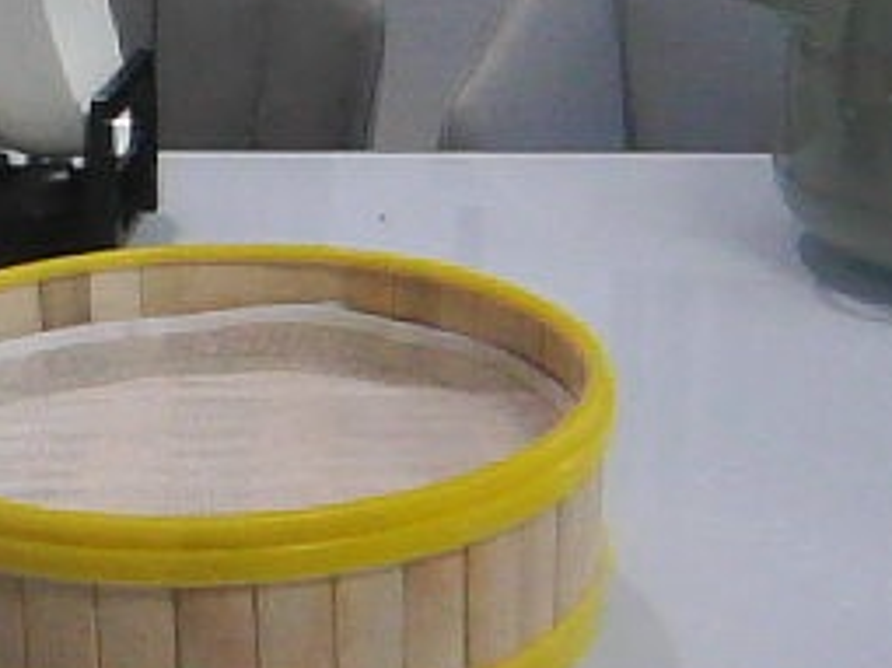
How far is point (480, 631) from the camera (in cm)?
41.1
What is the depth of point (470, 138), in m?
1.02
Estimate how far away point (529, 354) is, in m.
0.52
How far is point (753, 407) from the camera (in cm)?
62.4
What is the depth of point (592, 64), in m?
1.06
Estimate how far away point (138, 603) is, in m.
0.38
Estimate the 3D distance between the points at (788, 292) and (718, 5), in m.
0.41
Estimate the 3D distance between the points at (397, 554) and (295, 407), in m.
0.16
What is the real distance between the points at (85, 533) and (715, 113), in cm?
79.8
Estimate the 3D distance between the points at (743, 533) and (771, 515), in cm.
1.9
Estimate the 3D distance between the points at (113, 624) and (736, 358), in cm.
36.2
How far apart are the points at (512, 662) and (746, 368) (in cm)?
28.0
